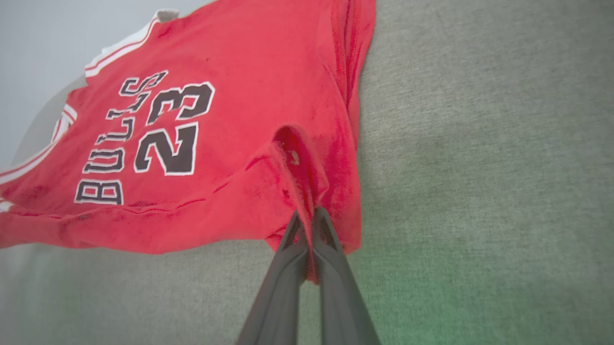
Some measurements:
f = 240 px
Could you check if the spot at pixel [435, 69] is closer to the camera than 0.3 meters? Yes
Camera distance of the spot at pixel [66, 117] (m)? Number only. 0.305
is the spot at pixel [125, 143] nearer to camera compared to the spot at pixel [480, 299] No
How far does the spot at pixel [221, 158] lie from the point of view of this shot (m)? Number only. 0.179
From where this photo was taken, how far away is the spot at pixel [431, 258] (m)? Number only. 0.118
